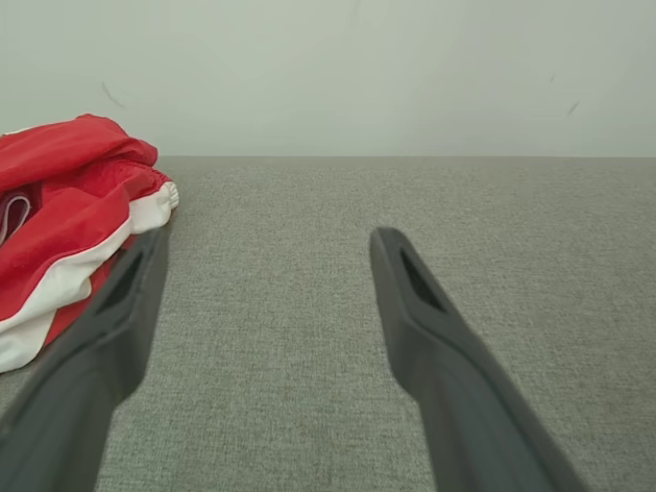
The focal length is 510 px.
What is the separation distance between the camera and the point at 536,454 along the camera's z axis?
0.07 meters

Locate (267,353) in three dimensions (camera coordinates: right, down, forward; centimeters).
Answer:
(-3.1, 5.2, 25.6)

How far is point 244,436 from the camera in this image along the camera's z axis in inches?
8.78

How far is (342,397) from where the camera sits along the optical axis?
0.24m

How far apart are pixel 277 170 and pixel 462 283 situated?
0.654 ft

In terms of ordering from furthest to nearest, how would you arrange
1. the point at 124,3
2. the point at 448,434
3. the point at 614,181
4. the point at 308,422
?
the point at 124,3, the point at 614,181, the point at 308,422, the point at 448,434

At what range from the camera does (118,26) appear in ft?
1.77

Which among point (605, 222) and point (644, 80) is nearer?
point (605, 222)

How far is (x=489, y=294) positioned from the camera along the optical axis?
0.961 feet

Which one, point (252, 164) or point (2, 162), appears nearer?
point (2, 162)

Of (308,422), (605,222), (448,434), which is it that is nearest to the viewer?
(448,434)

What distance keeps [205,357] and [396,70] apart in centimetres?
43.1

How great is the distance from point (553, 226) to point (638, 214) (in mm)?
66

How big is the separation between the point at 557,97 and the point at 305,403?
50.9cm

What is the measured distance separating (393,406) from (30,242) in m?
0.20

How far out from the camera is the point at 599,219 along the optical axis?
36.4 cm

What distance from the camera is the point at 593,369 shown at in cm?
25.4

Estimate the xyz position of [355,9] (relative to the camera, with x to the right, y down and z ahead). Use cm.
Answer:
(2.9, -25.6, 54.1)

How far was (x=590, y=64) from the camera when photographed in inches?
22.84

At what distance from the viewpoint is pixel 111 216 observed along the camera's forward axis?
27.2cm

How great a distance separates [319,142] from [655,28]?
0.38 m

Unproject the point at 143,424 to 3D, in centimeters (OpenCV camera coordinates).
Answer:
(-8.2, 7.9, 22.5)

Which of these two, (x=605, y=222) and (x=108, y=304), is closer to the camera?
(x=108, y=304)
